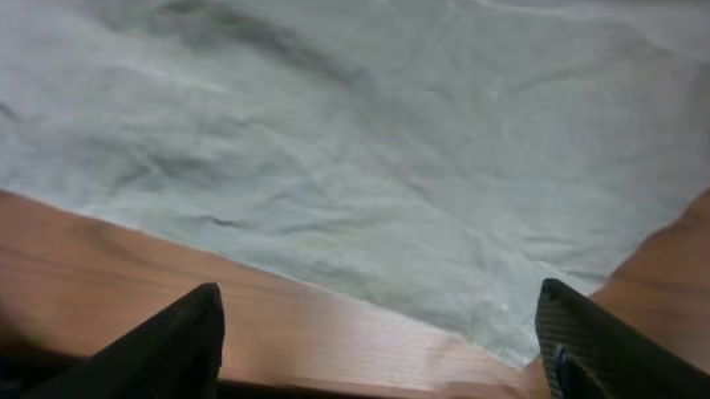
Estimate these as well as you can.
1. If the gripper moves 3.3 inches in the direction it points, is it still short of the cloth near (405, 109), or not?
Yep
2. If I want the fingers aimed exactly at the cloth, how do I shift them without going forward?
Right: 0.5 inches, up: 0.1 inches
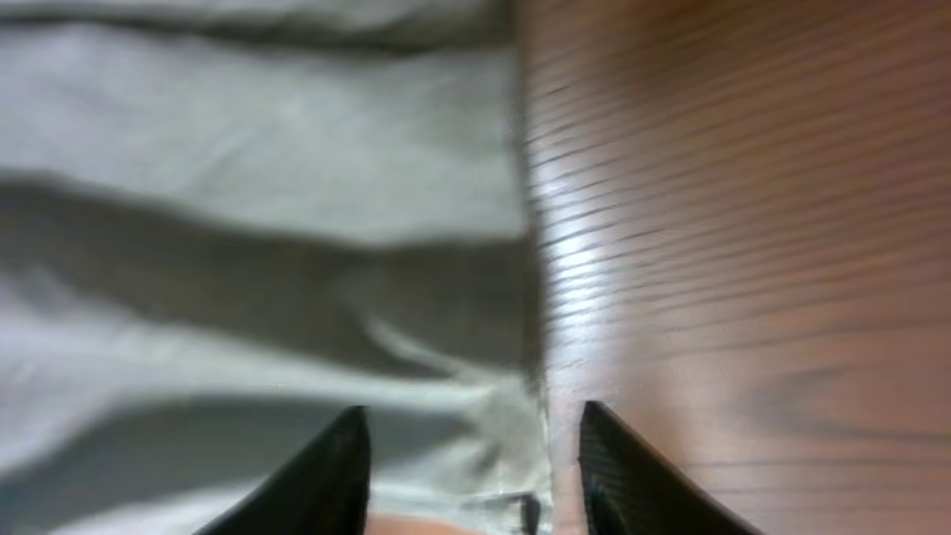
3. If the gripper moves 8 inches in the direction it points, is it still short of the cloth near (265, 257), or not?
Nope
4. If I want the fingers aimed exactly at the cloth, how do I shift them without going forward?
Left: 2.9 inches, up: 0.1 inches
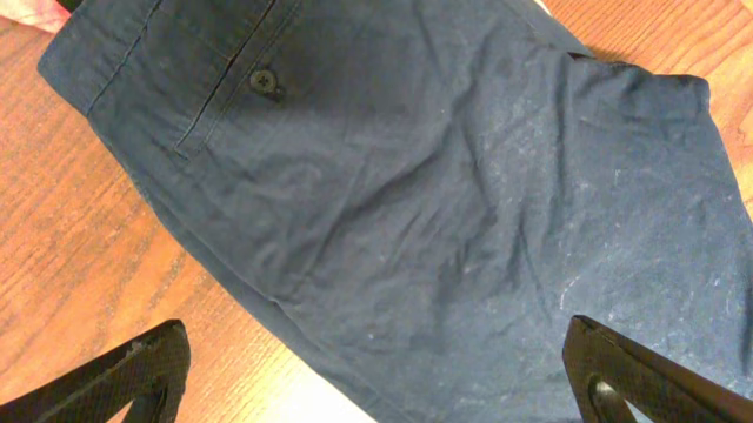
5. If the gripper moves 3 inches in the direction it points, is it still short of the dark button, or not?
Yep
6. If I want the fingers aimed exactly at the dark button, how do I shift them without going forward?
Left: 2.7 inches, up: 1.9 inches
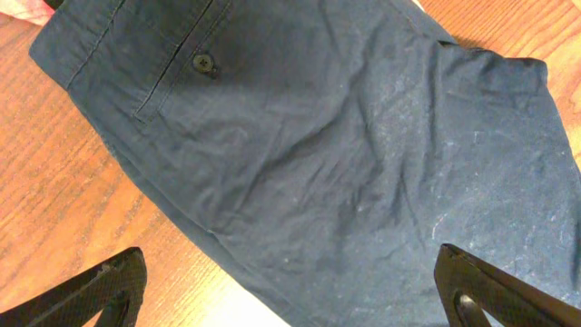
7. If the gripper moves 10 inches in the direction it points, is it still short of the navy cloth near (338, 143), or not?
Nope
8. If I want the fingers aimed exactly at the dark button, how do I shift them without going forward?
Left: 2.7 inches, up: 1.9 inches
